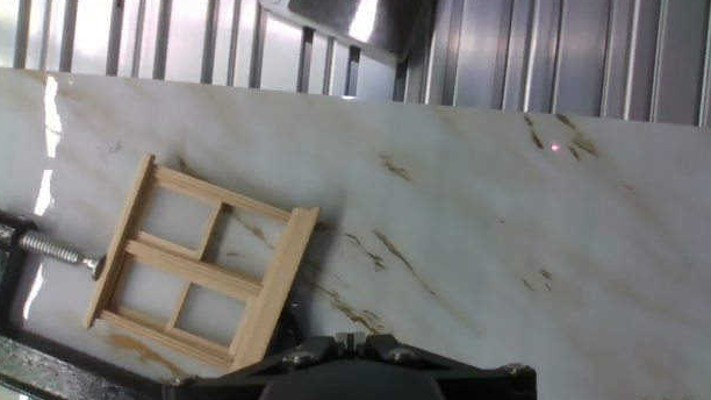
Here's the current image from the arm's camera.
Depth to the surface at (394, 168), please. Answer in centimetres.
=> I'd say 42.9cm.
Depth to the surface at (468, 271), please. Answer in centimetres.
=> I'd say 42.6cm.
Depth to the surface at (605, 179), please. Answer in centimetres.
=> I'd say 42.1cm.
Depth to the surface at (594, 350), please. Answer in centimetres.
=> I'd say 42.1cm.
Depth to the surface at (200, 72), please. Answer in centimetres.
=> I'd say 43.7cm.
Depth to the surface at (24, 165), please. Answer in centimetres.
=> I'd say 44.3cm.
